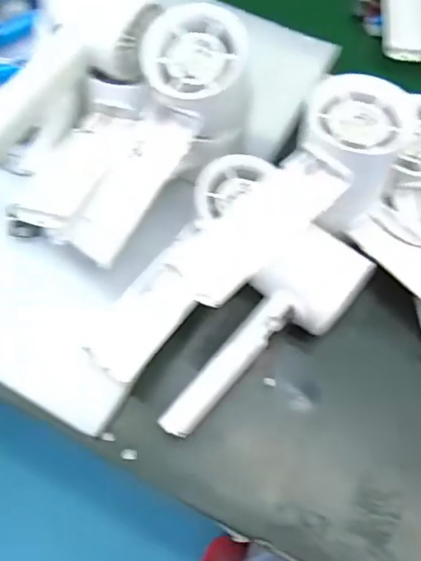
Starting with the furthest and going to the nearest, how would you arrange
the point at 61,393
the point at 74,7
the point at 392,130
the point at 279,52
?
the point at 61,393
the point at 279,52
the point at 74,7
the point at 392,130

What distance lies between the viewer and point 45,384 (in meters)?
0.66

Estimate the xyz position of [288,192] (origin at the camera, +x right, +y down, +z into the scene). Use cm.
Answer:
(4.9, -5.5, 33.0)

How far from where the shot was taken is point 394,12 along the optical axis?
0.43 m

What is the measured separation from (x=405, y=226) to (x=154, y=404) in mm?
200

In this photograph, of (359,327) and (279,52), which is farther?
(279,52)

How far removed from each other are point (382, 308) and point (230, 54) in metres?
0.19

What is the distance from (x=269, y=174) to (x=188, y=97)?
0.07 meters

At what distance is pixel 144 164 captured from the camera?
1.021 feet

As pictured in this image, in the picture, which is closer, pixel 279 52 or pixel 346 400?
pixel 346 400

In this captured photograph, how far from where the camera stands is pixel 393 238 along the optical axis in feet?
1.09

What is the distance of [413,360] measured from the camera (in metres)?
0.34

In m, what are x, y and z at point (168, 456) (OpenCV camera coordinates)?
(-0.026, 0.111, 0.326)

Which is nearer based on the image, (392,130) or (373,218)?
(392,130)

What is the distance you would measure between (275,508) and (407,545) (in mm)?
77

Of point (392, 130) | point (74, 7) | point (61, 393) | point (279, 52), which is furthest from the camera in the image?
point (61, 393)

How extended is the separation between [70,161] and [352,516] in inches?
11.23

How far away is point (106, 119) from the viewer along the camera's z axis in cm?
34.6

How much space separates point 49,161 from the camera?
35.2 cm

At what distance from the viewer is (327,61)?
0.43 meters

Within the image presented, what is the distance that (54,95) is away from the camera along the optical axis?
0.33m

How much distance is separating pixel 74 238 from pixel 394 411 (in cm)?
23.0

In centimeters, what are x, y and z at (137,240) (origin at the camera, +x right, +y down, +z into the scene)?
(-4.8, -2.6, 34.3)
